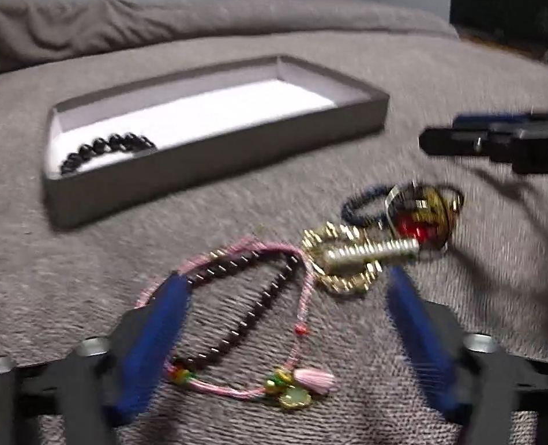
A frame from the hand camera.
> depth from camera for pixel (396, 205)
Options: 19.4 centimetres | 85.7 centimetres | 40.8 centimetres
19.4 centimetres
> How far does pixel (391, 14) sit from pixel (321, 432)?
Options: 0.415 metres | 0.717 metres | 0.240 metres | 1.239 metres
1.239 metres
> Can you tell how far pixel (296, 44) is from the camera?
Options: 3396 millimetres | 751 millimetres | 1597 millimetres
751 millimetres
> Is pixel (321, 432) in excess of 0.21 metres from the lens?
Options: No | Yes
No
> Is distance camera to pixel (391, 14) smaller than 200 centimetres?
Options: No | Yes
Yes
